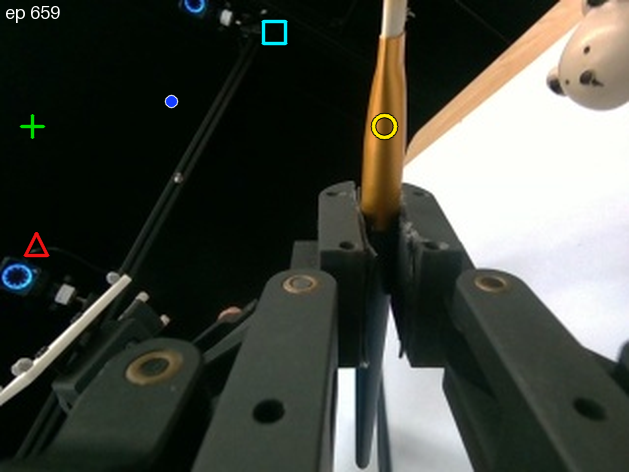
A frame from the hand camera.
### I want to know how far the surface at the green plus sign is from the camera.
1129 mm

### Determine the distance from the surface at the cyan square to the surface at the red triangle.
889 mm

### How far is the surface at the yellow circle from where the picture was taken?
92 mm

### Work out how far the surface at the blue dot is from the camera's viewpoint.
1221 mm

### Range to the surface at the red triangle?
1116 mm

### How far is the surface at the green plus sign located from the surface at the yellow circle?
1289 mm

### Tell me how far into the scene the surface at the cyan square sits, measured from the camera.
1328 mm

